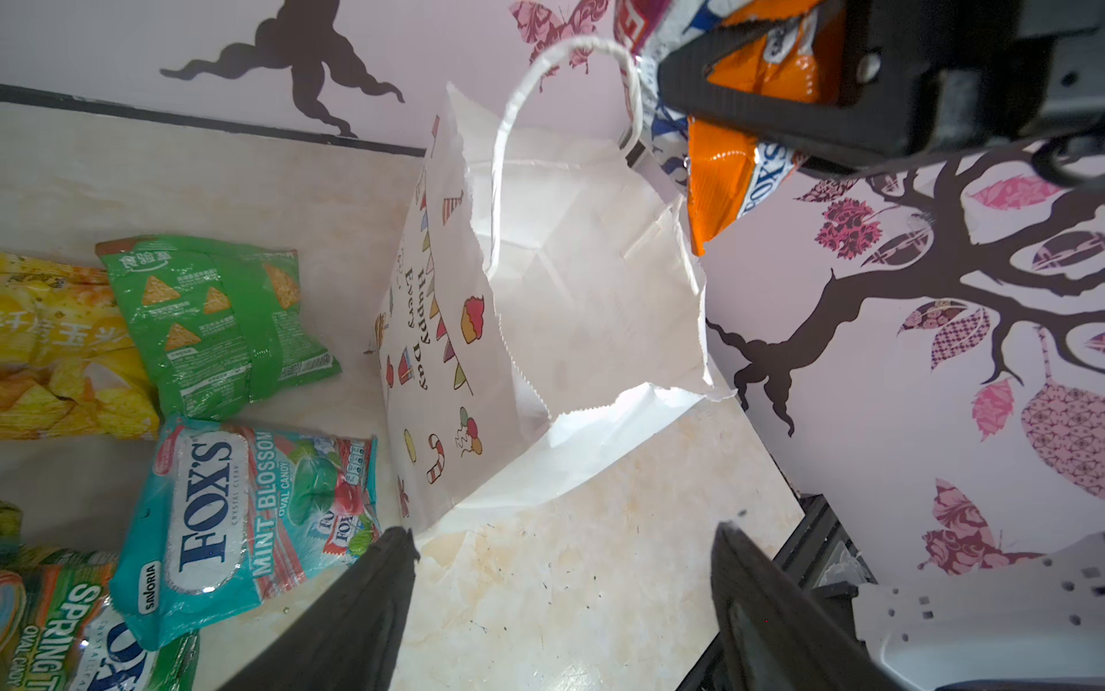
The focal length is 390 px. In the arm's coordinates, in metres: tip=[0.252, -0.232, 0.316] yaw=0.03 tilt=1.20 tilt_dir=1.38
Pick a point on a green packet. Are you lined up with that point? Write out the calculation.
Green packet: pixel (220, 323)
Going straight down, the gripper lands at: (366, 630)
Gap right in the image ≈ -0.166 m
Gap up in the image ≈ 0.175 m
Image right, in the arm's axes = (cos(yaw), sin(yaw)) = (cos(0.03), sin(0.03)) = (1.000, 0.030)
Image up, in the arm's axes = (-sin(yaw), cos(yaw)) = (-0.030, 1.000)
Move = gap right * image right + gap up * image up = -0.166 * (1.000, 0.030) + 0.175 * (-0.030, 1.000) = (-0.171, 0.170) m
Goal = tip + move = (0.252, -0.232) + (-0.171, 0.170) = (0.081, -0.062) m
Length of the move = sqrt((-0.171)^2 + 0.170^2) = 0.241 m
Lined up (within 0.02 m)? 0.241 >= 0.02, so no
